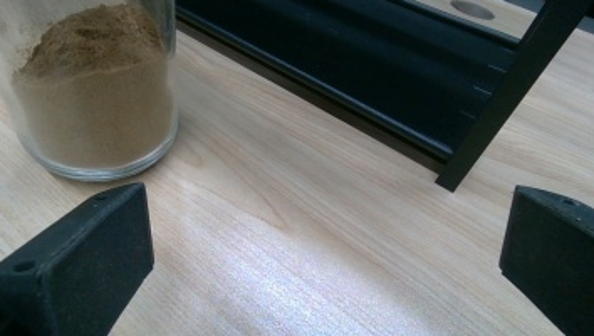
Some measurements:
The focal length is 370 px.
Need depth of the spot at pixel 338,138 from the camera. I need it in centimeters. 19.8 centimeters.
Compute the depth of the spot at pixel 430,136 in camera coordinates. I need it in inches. 7.4 inches.
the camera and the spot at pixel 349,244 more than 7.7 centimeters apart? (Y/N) Y.
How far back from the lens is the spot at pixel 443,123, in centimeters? 19.8 centimeters.
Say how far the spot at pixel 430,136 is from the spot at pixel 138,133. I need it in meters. 0.139 meters.
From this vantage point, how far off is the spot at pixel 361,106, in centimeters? 20.4 centimeters.
